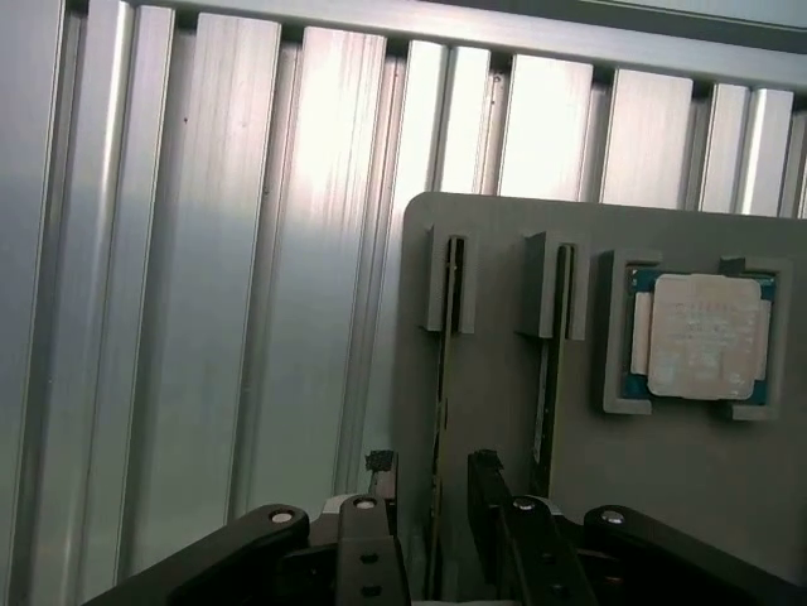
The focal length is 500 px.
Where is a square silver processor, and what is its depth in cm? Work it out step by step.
Position in the image: (708, 350)
Endpoints: (704, 398), (712, 275)
Apparent span = sqrt((712 - 704)^2 + (398 - 275)^2) = 123 px
Physical span: about 4.3 cm
Depth = focal length * physical span / apparent span = 500 * 4.3 / 123 = 17.5 cm
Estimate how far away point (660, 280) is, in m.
0.170
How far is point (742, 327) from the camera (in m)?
0.171
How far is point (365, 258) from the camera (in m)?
0.188
